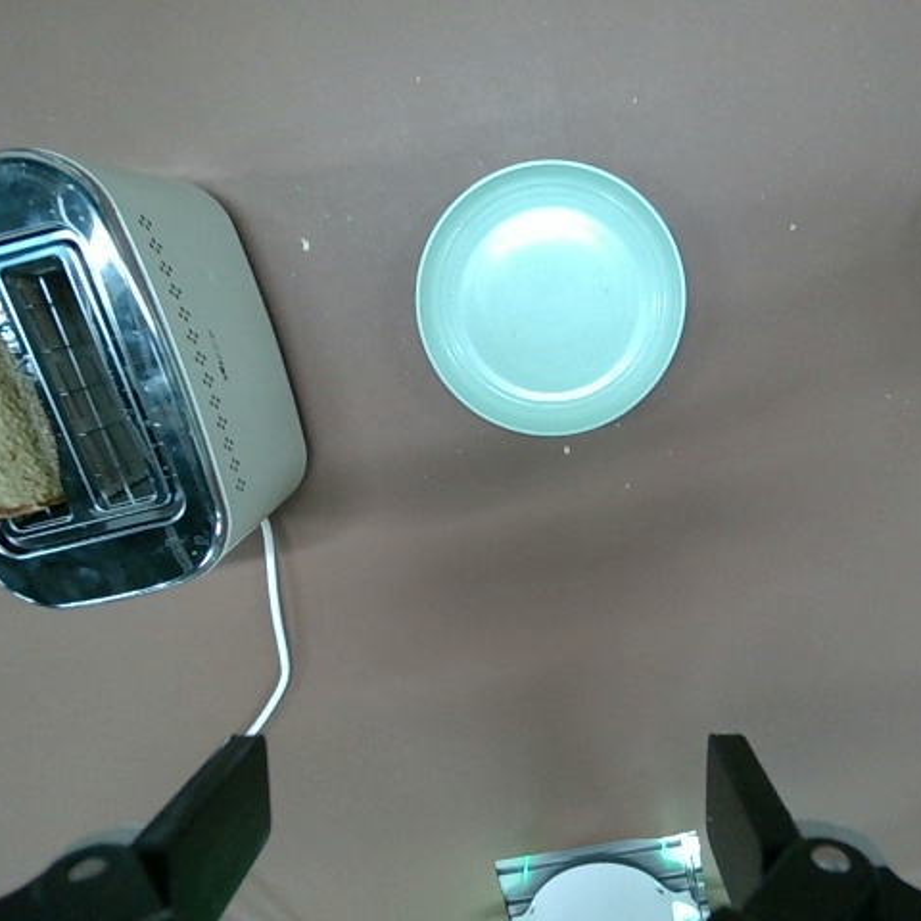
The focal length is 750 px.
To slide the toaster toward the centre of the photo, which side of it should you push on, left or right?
left
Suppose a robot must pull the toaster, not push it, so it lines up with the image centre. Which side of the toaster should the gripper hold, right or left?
right
